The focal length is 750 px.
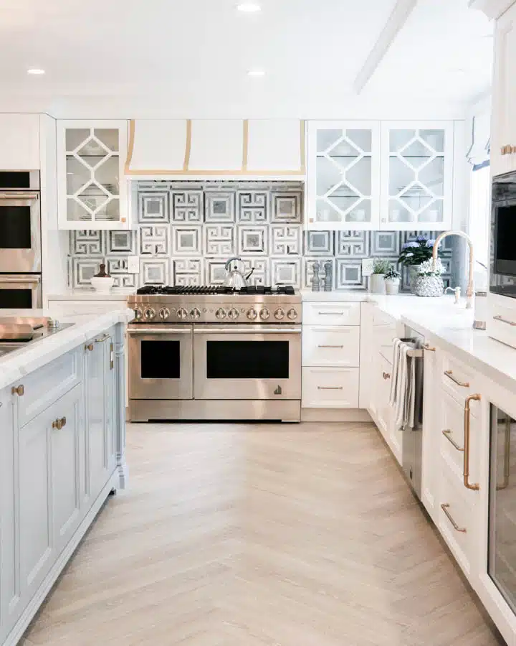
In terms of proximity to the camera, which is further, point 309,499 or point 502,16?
point 309,499

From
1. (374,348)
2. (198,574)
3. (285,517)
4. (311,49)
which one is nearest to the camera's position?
(198,574)

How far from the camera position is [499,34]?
118 inches

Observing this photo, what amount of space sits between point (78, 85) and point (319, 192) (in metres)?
1.85

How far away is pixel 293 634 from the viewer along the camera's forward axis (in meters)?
2.41

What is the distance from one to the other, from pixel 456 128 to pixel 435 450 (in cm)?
303

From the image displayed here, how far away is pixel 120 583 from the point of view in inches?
109

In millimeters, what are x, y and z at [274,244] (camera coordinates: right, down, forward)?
(133, -620, 5906)

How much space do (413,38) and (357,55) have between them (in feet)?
2.14

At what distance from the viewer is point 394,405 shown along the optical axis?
11.9 feet

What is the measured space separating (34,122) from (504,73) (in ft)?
11.1

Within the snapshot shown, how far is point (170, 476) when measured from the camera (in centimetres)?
410

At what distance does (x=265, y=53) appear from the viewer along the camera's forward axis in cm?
432

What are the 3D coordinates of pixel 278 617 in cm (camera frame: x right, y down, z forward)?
(7, 99, 252)

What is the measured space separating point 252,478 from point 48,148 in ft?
9.15

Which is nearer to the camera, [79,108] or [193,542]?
[193,542]

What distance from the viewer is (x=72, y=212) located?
5.46 m

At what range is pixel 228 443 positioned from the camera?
479 centimetres

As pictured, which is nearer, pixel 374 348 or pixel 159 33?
pixel 159 33

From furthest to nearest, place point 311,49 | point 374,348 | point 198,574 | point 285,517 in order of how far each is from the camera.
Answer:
point 374,348 → point 311,49 → point 285,517 → point 198,574

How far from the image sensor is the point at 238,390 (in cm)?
536

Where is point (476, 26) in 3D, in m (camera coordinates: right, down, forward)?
(1.03, -1.40, 3.53)

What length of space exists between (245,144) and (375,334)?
167cm
